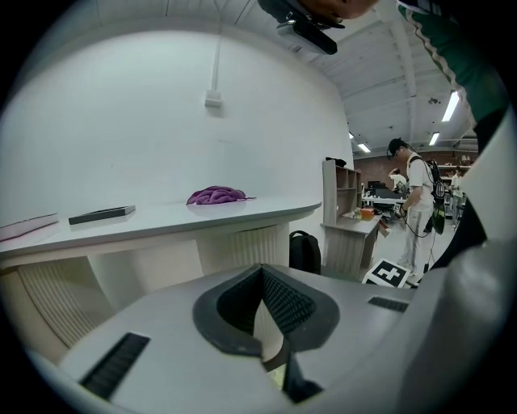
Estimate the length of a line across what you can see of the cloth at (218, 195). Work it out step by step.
Real size ≈ 16.6 cm
Endpoints: (191, 195), (245, 195)
Size in pixels = 245 - 191 = 54 px
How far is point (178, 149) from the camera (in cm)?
49.7
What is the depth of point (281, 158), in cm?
79.0
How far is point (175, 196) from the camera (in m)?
0.514
